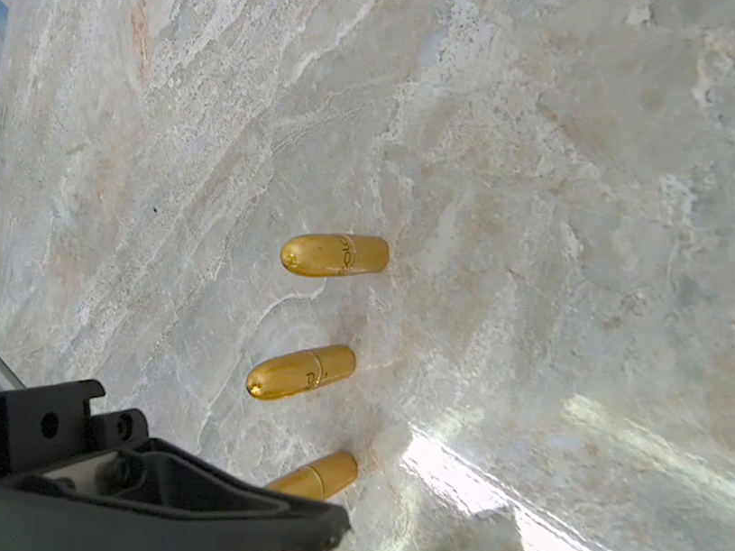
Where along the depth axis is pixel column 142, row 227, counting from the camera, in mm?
421 mm, roughly.

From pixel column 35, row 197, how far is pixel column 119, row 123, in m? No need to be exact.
About 0.13 m.

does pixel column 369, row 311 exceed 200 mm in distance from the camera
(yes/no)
yes

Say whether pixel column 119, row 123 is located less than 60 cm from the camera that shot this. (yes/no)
yes

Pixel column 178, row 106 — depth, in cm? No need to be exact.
It's 40 cm away.

